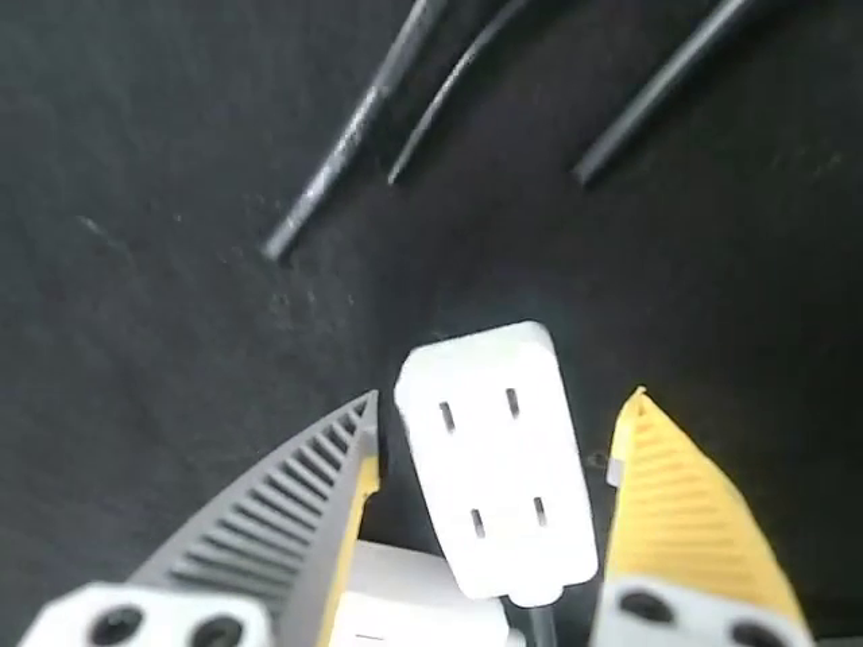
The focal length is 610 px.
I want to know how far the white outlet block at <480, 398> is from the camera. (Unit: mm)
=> 103 millimeters
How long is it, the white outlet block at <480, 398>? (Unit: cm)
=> 5.2 centimeters
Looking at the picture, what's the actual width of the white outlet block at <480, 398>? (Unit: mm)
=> 28 millimeters
